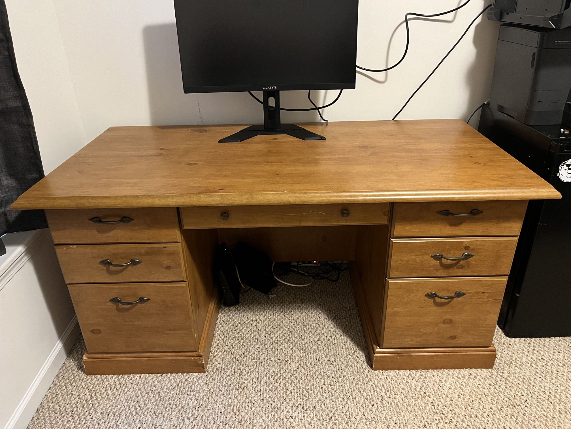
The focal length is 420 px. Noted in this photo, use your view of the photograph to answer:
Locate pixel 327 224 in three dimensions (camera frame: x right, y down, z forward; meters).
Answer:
(0.12, 0.03, 1.21)

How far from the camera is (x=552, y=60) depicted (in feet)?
4.27

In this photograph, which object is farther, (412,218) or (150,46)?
(150,46)

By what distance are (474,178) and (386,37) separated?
0.74 metres

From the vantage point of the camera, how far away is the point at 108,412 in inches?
51.8

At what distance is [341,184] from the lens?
114 centimetres

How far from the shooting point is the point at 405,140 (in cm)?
147

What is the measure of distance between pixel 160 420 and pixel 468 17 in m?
1.75

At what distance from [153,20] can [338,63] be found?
710mm

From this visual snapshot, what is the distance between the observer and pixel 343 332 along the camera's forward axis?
1.60 m

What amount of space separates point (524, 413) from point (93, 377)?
1.40 m

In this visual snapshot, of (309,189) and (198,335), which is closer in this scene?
(309,189)

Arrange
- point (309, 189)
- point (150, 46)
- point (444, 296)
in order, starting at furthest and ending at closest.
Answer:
point (150, 46), point (444, 296), point (309, 189)

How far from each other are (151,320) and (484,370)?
3.70 feet

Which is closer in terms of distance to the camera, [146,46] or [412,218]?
[412,218]

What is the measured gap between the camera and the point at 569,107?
54.1 inches

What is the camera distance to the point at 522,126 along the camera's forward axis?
1399 millimetres

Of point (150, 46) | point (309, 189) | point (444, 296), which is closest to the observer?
point (309, 189)

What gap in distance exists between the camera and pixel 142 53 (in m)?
1.62

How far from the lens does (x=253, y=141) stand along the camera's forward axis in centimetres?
150

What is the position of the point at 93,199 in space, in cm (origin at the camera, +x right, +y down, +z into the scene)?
(-51, -4, 111)

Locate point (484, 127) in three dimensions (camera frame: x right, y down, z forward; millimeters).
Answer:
(788, -343, 1665)

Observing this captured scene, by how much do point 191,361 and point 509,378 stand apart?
3.49 feet
